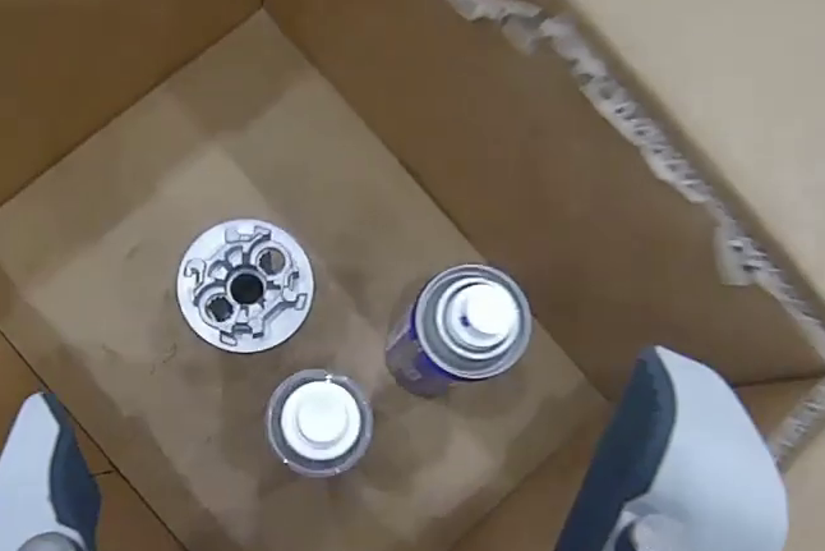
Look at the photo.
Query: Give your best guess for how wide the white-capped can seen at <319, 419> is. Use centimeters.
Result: Just about 3.9 centimeters.
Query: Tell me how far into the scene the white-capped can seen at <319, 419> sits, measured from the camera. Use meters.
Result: It's roughly 0.226 meters from the lens.
